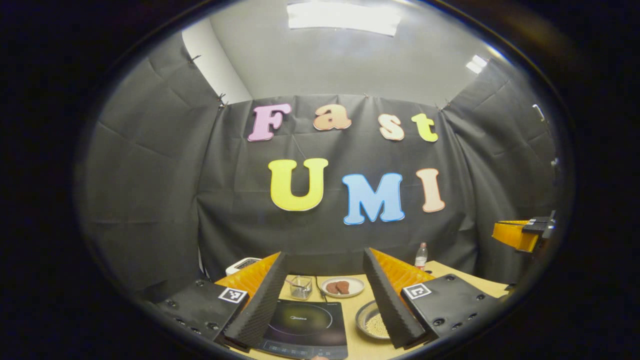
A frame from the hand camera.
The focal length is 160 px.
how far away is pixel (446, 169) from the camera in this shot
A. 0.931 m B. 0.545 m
A. 0.931 m
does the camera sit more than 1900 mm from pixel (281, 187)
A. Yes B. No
B. No
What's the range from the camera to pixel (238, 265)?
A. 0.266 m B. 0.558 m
B. 0.558 m
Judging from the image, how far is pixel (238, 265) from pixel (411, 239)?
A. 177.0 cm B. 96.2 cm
B. 96.2 cm
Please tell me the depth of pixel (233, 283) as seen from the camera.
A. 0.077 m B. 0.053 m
A. 0.077 m
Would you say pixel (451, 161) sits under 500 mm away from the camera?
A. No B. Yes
A. No
